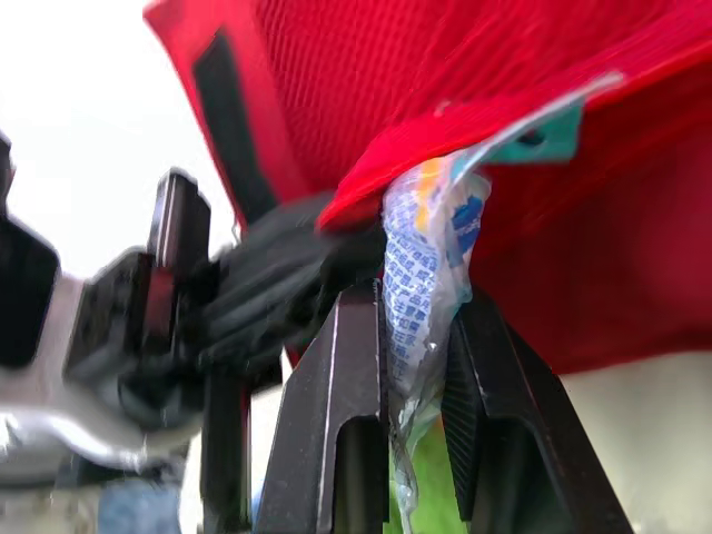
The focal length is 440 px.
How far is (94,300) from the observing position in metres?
0.123

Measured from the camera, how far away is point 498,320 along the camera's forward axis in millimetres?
71

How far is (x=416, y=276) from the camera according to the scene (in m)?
0.069

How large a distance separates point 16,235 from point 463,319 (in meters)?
0.124

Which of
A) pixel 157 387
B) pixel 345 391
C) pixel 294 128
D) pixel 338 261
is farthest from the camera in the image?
pixel 294 128

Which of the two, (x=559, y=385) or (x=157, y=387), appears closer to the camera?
(x=559, y=385)

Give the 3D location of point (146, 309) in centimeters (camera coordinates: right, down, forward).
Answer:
(-5.9, 1.2, 11.8)

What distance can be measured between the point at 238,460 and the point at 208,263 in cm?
5.9

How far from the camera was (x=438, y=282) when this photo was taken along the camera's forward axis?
68 millimetres

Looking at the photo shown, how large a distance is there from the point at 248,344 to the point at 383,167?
64mm

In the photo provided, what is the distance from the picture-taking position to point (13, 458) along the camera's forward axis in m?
0.142

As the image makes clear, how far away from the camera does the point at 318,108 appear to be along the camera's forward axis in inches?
5.98

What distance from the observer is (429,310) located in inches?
2.70

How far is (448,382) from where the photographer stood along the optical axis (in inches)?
2.85

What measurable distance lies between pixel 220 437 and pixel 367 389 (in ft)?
0.272

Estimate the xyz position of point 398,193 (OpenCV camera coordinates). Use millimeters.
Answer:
(6, -12, 74)

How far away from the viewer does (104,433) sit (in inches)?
5.07

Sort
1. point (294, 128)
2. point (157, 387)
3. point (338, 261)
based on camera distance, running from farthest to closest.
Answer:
point (294, 128)
point (157, 387)
point (338, 261)

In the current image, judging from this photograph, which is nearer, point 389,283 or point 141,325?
point 389,283

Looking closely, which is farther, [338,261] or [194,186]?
[194,186]

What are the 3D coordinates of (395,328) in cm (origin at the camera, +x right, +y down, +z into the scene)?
(0.6, 1.0, 7.1)

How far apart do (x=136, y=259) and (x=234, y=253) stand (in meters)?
0.027

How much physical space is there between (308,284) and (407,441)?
0.041 meters
